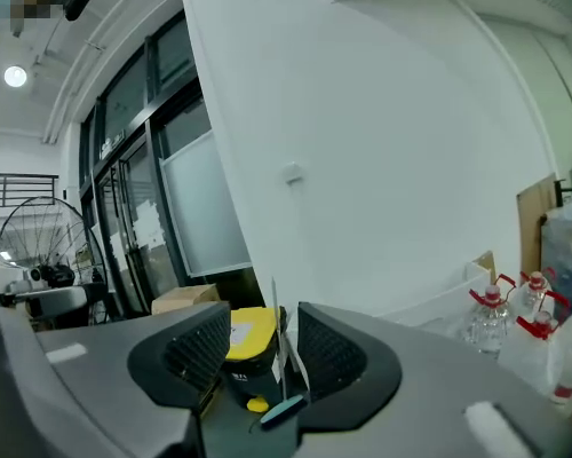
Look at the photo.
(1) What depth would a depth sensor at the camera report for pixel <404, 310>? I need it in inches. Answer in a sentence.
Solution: Pixel <404, 310> sits about 25.3 inches away.
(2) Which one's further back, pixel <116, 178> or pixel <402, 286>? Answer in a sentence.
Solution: Pixel <116, 178> is the farther one.
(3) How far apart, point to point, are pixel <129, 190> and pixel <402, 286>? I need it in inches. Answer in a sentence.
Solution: It's about 107.6 inches.
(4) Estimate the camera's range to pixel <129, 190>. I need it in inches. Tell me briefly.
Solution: Estimated at 62.3 inches.
